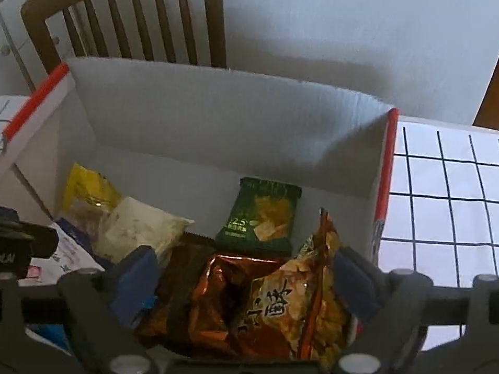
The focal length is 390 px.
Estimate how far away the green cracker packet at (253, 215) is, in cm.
28.5
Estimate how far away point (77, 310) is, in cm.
7.2
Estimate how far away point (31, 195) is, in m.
0.294
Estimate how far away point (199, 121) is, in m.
0.318
